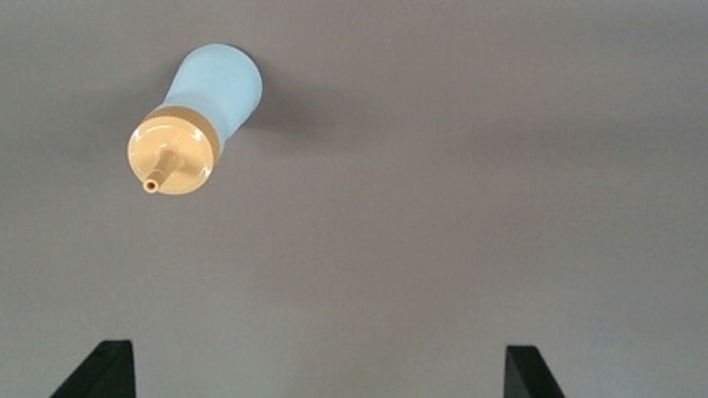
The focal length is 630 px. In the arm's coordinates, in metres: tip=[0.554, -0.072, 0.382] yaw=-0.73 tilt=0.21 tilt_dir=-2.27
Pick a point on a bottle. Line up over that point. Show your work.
Bottle: at (196, 126)
Spot straight below the gripper: (345, 50)
Gap right in the image ≈ -0.089 m
Gap up in the image ≈ -0.014 m
Image right, in the arm's axes = (cos(yaw), sin(yaw)) = (cos(-0.73), sin(-0.73)) = (0.745, -0.667)
Image up, in the arm's axes = (-sin(yaw), cos(yaw)) = (0.667, 0.745)
Move = gap right × image right + gap up × image up = -0.089 × (0.745, -0.667) + (-0.014) × (0.667, 0.745) = (-0.076, 0.049) m
Goal = tip + move = (0.554, -0.072) + (-0.076, 0.049) = (0.478, -0.023) m
Distance to move = √((-0.076)² + 0.049²) = 0.090 m
Lined up to begin with (within 0.02 m)? 0.090 ≥ 0.02, so no
